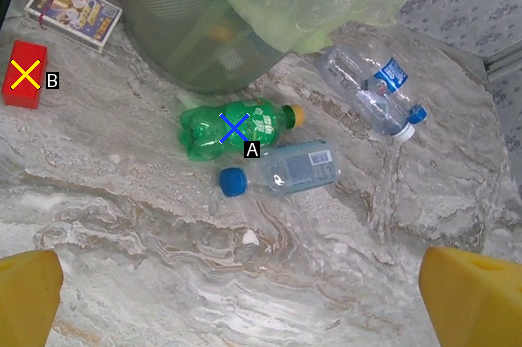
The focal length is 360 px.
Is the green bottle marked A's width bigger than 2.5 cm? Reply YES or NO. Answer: YES
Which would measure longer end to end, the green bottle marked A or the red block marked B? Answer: the green bottle
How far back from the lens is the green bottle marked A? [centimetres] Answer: 39.9 cm
